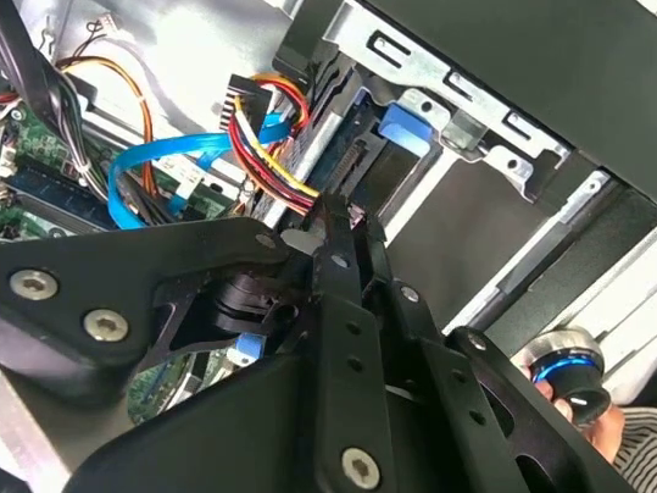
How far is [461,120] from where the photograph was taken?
161 mm

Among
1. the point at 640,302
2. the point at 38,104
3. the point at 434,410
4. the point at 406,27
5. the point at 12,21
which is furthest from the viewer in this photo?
the point at 640,302

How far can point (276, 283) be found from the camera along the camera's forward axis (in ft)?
0.356

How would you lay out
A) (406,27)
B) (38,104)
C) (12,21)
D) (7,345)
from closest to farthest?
1. (7,345)
2. (406,27)
3. (12,21)
4. (38,104)

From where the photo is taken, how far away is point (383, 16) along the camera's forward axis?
0.416 ft

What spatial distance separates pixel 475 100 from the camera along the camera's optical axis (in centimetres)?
14.0

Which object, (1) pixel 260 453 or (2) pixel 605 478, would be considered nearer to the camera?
(1) pixel 260 453

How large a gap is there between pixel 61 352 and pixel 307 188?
112mm

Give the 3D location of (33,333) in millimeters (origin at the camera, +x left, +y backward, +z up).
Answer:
(39, -62, -11)

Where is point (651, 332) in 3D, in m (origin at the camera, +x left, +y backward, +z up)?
(-0.274, -0.415, -0.073)

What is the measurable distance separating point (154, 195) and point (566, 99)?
0.681 ft

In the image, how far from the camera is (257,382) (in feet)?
0.250

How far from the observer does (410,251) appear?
0.973 feet

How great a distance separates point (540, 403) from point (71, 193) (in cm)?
29.3

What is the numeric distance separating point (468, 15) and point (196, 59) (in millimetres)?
207

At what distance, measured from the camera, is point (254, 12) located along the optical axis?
0.911 ft

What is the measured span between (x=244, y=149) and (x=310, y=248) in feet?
0.179

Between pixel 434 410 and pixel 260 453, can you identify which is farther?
pixel 434 410

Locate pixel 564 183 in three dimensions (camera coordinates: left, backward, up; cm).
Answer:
(-7.4, -15.4, 2.0)

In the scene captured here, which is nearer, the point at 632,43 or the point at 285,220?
the point at 632,43

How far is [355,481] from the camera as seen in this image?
6.0 cm

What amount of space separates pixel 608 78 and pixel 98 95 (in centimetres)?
27.4

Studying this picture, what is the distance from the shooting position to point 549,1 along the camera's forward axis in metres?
0.123
